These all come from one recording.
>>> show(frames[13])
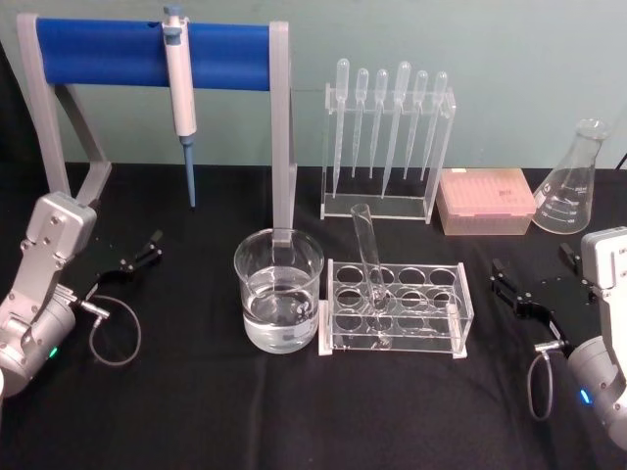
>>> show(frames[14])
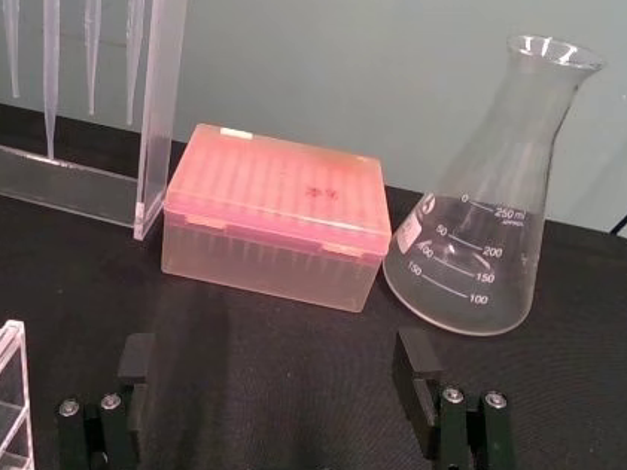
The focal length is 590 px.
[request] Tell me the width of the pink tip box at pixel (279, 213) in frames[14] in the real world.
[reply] about 11.5 cm
